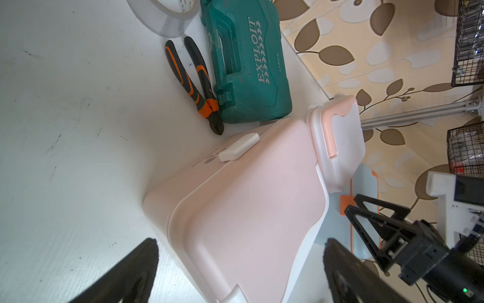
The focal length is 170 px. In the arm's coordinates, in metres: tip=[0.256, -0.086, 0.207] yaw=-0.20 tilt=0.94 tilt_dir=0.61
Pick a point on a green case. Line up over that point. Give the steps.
Green case: at (251, 89)
Spot straight below the gripper: (204, 231)
Error right in the image ≈ 0.145 m
Error up in the image ≈ 0.190 m
Image right, in the arm's axes = (cos(yaw), sin(yaw)) = (cos(-0.20), sin(-0.20)) = (0.980, -0.199)
Image up, in the arm's axes = (-sin(yaw), cos(yaw)) = (0.199, 0.980)
Move = error right × image right + error up × image up = 0.145 × (0.980, -0.199) + 0.190 × (0.199, 0.980) = (0.180, 0.157) m
New position = tip + move = (0.256, -0.086) + (0.180, 0.157) = (0.436, 0.071) m
Length of the move = √(0.180² + 0.157²) = 0.239 m
Lined up to begin with (within 0.02 m)? 0.239 ≥ 0.02, so no
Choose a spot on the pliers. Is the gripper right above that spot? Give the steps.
Pliers: at (207, 106)
Spot straight below the gripper: (204, 231)
Error right in the image ≈ 0.079 m
Error up in the image ≈ 0.152 m
Image right, in the arm's axes = (cos(yaw), sin(yaw)) = (cos(-0.20), sin(-0.20)) = (0.980, -0.199)
Image up, in the arm's axes = (-sin(yaw), cos(yaw)) = (0.199, 0.980)
Move = error right × image right + error up × image up = 0.079 × (0.980, -0.199) + 0.152 × (0.199, 0.980) = (0.108, 0.133) m
New position = tip + move = (0.256, -0.086) + (0.108, 0.133) = (0.364, 0.047) m
Length of the move = √(0.108² + 0.133²) = 0.171 m
Lined up (within 0.02 m)? 0.171 ≥ 0.02, so no
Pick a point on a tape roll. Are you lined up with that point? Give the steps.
Tape roll: at (167, 22)
Spot straight below the gripper: (204, 231)
Error right in the image ≈ 0.000 m
Error up in the image ≈ 0.246 m
Image right, in the arm's axes = (cos(yaw), sin(yaw)) = (cos(-0.20), sin(-0.20)) = (0.980, -0.199)
Image up, in the arm's axes = (-sin(yaw), cos(yaw)) = (0.199, 0.980)
Move = error right × image right + error up × image up = 0.000 × (0.980, -0.199) + 0.246 × (0.199, 0.980) = (0.049, 0.241) m
New position = tip + move = (0.256, -0.086) + (0.049, 0.241) = (0.305, 0.155) m
Length of the move = √(0.049² + 0.241²) = 0.246 m
Lined up (within 0.02 m)? 0.246 ≥ 0.02, so no
